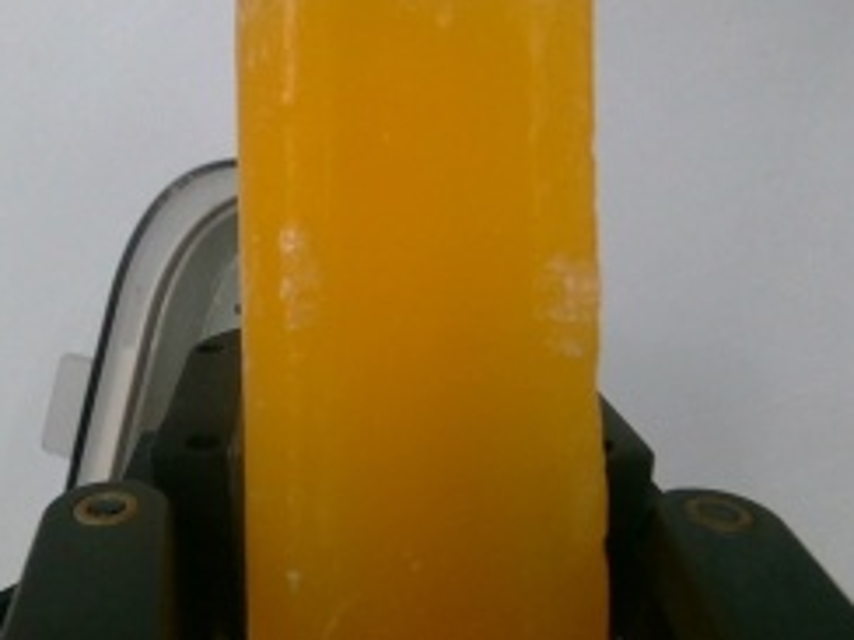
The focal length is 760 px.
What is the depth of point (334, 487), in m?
0.07
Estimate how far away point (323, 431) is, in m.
0.07
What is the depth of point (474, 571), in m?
0.07
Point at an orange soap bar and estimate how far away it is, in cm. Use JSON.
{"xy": [418, 211], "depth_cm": 7.2}
